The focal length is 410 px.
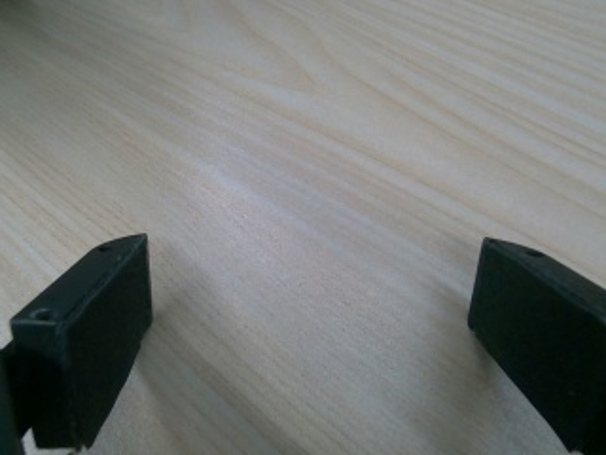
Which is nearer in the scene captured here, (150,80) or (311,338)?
(311,338)

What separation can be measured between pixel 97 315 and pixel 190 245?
4.8cm

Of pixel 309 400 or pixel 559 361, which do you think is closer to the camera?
pixel 559 361

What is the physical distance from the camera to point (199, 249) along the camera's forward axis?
0.11m

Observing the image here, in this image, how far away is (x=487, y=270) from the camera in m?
0.08

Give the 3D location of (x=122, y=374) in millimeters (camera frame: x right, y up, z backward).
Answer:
(-36, -29, -80)

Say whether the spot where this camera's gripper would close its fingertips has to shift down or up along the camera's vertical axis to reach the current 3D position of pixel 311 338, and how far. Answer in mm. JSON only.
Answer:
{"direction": "down", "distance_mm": 21}

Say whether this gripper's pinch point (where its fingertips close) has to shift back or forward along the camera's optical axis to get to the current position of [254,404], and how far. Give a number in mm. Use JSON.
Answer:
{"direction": "back", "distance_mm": 20}

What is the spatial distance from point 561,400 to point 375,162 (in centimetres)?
8.0

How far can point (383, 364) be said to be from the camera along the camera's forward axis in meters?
0.10

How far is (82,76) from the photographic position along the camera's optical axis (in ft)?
0.46

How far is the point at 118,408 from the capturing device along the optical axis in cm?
9.0

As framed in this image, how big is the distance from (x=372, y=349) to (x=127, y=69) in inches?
4.92

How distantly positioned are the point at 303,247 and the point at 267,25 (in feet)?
0.32

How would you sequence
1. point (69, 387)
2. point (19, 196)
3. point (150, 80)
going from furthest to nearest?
point (150, 80) > point (19, 196) > point (69, 387)

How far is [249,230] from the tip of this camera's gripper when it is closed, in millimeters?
16

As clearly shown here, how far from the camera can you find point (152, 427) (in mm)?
89

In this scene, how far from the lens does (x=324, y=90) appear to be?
0.14 metres

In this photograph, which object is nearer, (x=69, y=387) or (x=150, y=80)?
(x=69, y=387)

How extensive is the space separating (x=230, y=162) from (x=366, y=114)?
4.9cm

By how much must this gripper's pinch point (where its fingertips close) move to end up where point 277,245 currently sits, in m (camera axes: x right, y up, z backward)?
(-0.007, 0.002, 0.000)

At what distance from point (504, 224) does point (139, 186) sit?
0.11 m

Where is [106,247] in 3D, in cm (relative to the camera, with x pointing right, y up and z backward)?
(-3.9, -0.4, -8.0)

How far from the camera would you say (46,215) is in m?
0.11

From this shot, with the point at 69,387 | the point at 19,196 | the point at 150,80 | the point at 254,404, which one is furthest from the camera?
the point at 150,80

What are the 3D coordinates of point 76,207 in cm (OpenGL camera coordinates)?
(-6.6, 0.6, -11.4)

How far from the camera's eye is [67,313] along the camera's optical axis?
0.06m
